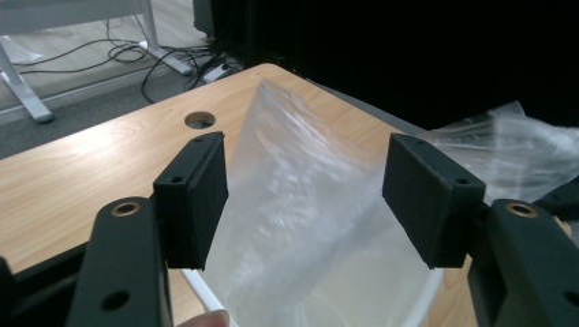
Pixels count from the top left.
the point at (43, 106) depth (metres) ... 1.4
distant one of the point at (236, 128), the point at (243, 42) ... point at (243, 42)
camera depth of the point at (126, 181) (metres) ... 0.4
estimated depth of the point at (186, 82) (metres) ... 1.7
